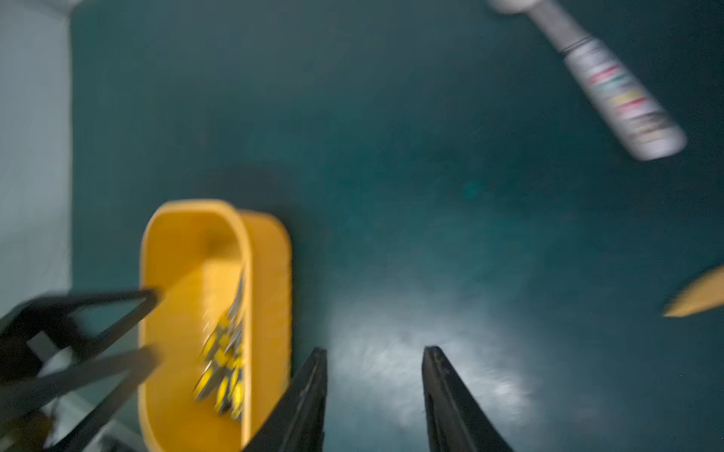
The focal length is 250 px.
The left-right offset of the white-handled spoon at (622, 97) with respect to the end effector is 17.0 cm to the right.
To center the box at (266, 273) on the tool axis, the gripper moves 9.1 cm to the left and 5.6 cm down.
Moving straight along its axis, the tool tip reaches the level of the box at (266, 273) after 12.9 cm.
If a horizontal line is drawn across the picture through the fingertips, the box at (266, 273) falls above it.
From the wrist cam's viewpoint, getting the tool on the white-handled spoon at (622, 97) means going up.
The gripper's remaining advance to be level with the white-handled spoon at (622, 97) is 12.2 cm.
